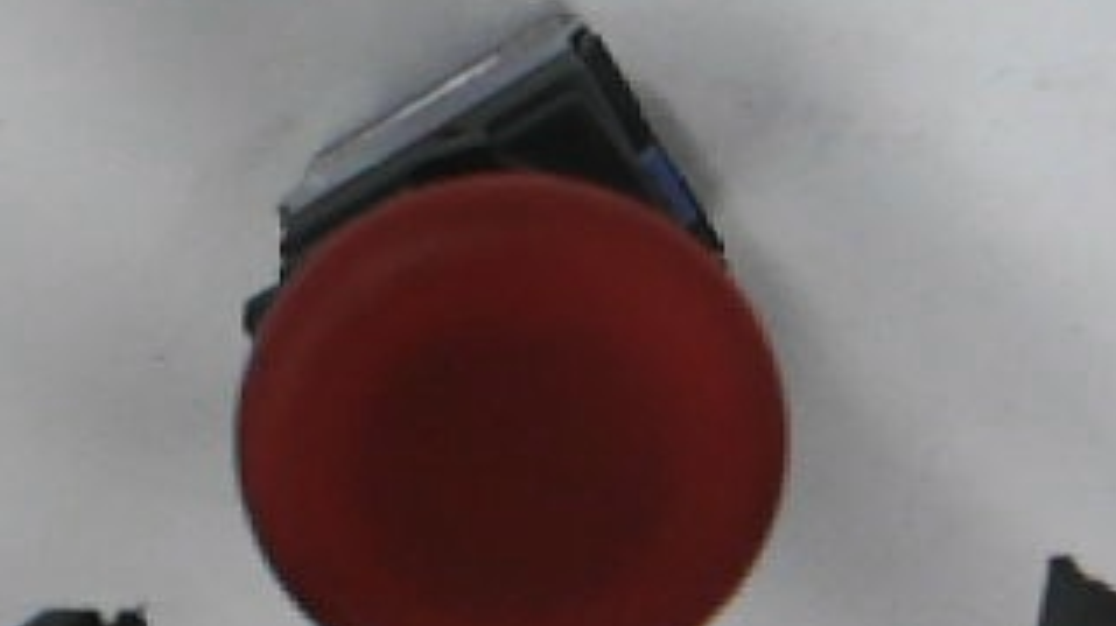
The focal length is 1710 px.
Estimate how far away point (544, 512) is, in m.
0.120
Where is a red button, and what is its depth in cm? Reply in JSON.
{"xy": [509, 431], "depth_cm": 11.8}
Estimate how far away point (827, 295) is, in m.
0.196
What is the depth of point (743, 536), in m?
0.122
